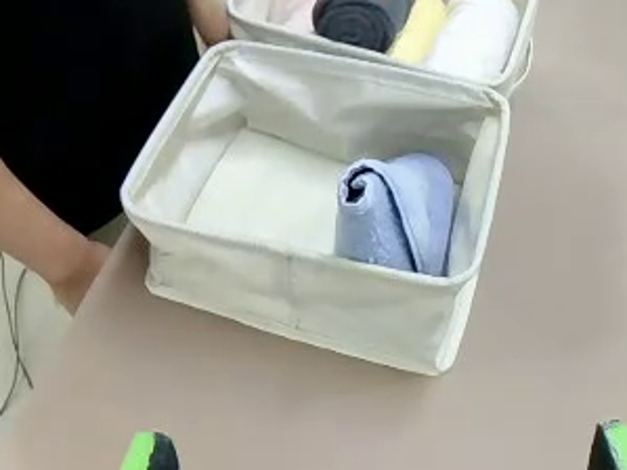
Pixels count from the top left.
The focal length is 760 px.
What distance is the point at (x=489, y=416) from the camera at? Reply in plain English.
The range from the camera to the point at (x=489, y=416) is 60.8 cm.

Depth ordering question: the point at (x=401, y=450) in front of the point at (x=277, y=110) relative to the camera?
Yes.

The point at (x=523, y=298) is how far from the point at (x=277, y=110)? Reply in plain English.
The straight-line distance between the point at (x=277, y=110) and the point at (x=523, y=298) is 29.2 cm.

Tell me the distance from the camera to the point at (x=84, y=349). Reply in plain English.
Along the camera's viewing axis, the point at (x=84, y=349) is 63.2 cm out.

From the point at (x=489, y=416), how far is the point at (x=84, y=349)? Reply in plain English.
In the real scene, the point at (x=489, y=416) and the point at (x=84, y=349) are separated by 34.8 cm, point to point.

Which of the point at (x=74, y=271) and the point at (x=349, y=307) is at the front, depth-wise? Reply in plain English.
Of the point at (x=74, y=271) and the point at (x=349, y=307), the camera is closer to the point at (x=349, y=307).

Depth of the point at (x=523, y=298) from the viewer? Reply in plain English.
The camera sees the point at (x=523, y=298) at a depth of 67.4 cm.

